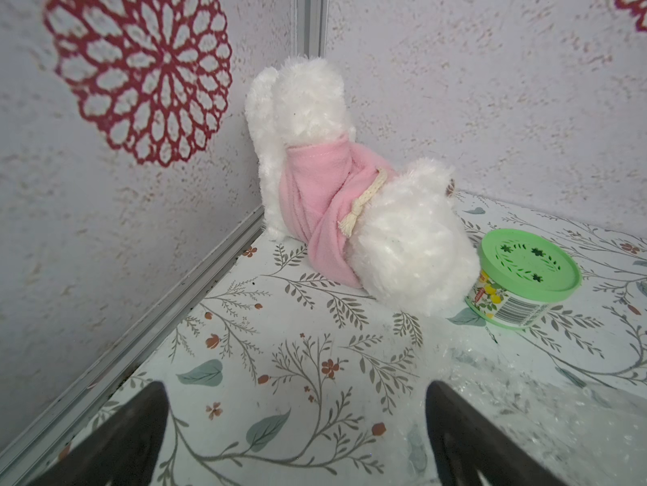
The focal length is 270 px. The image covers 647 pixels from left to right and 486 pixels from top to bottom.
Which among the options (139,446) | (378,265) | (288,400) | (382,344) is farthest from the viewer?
(382,344)

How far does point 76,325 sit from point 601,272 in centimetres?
48.9

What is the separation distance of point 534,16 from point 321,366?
394 millimetres

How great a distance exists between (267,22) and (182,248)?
0.880 ft

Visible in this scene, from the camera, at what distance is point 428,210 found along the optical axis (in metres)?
0.169

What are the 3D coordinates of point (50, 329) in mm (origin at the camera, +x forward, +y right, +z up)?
(203, -220, -65)

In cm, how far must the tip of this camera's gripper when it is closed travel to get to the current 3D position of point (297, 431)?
10.5

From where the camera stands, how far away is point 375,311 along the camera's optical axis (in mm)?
243

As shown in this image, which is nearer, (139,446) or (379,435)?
(139,446)

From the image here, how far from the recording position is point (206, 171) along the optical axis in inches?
11.84

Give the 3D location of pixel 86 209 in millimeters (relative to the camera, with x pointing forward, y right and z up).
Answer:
(203, -189, 25)

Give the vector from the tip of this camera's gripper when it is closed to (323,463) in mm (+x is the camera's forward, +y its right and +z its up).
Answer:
(71, 7, -75)

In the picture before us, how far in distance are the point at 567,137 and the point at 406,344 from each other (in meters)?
0.322

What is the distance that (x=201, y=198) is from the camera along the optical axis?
30.4 centimetres

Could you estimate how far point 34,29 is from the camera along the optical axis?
5.86 inches

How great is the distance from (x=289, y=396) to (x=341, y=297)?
3.58 inches

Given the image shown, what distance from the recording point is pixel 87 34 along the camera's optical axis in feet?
0.562

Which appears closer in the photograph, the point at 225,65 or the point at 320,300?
the point at 320,300

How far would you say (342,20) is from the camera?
377 mm

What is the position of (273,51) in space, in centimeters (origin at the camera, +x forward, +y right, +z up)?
(34.1, -6.4, 23.0)

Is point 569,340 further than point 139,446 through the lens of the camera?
Yes

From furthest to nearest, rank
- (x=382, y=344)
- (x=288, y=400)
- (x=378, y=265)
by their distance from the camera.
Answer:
(x=382, y=344)
(x=288, y=400)
(x=378, y=265)

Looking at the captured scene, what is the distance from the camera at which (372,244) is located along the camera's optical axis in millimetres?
167

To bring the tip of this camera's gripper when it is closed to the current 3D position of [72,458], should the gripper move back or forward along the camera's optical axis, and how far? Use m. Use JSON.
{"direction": "back", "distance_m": 0.044}

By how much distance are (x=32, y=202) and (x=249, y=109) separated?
20.4 cm

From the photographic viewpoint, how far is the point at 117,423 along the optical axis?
0.205ft

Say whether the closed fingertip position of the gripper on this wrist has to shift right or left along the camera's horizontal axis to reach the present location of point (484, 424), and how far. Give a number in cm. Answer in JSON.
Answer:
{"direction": "right", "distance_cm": 5.0}
